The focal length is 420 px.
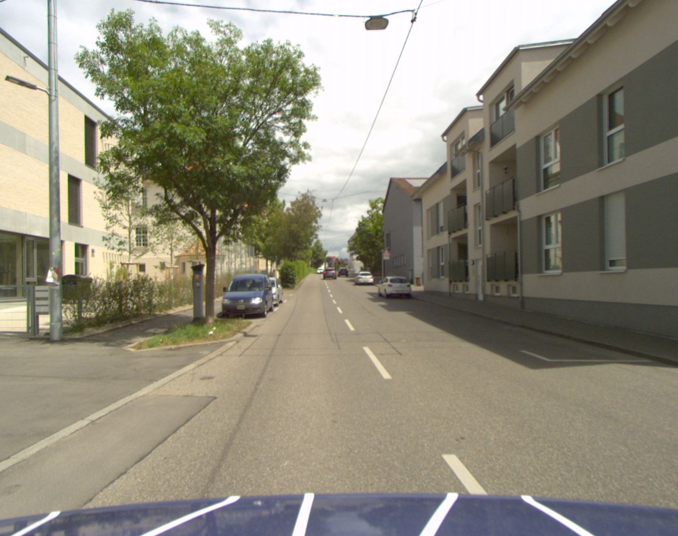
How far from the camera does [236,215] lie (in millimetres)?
12874

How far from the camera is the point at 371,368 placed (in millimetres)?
7846

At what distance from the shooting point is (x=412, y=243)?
45.2 metres

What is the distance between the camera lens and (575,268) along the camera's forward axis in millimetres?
13741

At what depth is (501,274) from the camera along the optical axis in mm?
18941

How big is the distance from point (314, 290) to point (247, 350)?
28.2m

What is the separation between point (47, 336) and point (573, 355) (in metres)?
13.0

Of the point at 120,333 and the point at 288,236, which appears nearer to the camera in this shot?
the point at 120,333

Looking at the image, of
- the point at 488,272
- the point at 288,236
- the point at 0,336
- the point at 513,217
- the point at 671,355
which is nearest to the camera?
the point at 671,355

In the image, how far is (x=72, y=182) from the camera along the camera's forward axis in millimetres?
22050

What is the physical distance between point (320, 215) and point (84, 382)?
3791cm

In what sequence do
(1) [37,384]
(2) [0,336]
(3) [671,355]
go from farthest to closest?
(2) [0,336] > (3) [671,355] > (1) [37,384]

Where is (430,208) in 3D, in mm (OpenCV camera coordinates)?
(6373, -4182, 30751)

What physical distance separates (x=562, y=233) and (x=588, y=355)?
6.04 meters

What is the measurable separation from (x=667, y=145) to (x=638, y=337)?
4.52 metres

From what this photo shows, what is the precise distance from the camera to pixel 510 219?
18.2m

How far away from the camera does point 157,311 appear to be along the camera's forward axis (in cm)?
1563

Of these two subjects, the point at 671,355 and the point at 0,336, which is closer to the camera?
the point at 671,355

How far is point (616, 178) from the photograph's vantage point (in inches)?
468

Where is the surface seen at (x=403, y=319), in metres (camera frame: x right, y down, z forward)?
(2.38, 1.96, 16.25)

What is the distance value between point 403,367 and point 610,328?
24.4 feet

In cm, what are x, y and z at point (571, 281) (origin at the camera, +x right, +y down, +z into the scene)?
(727, 45, 1391)
